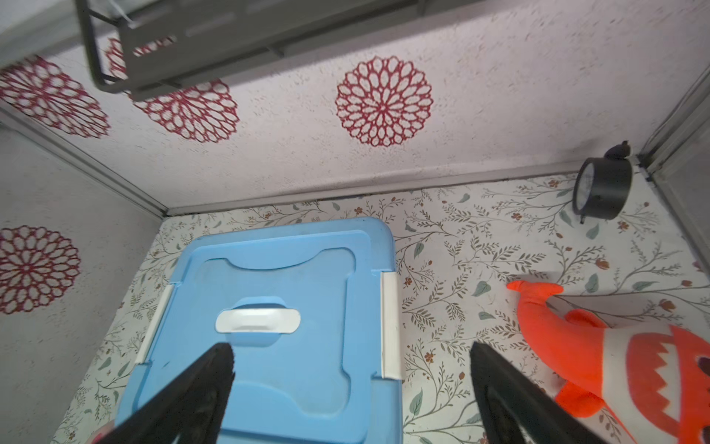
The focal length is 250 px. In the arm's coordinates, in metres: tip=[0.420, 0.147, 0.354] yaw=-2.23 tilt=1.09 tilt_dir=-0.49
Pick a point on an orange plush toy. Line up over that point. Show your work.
Orange plush toy: pixel (639, 369)
Where the gripper would land: (423, 384)
Error right in the image ≈ 0.219 m
Error up in the image ≈ 0.005 m
Image right, in the arm's axes = (cos(yaw), sin(yaw)) = (cos(-2.23), sin(-2.23)) = (-0.612, -0.790)
Image up, in the arm's axes = (-sin(yaw), cos(yaw)) = (0.790, -0.612)
Move = error right × image right + error up × image up = 0.219 × (-0.612, -0.790) + 0.005 × (0.790, -0.612) = (-0.130, -0.176) m
New position = tip + move = (0.420, 0.147) + (-0.130, -0.176) = (0.290, -0.029) m
Distance to move = √((-0.130)² + (-0.176)²) = 0.219 m
Lined up already (within 0.02 m)? 0.219 ≥ 0.02, so no
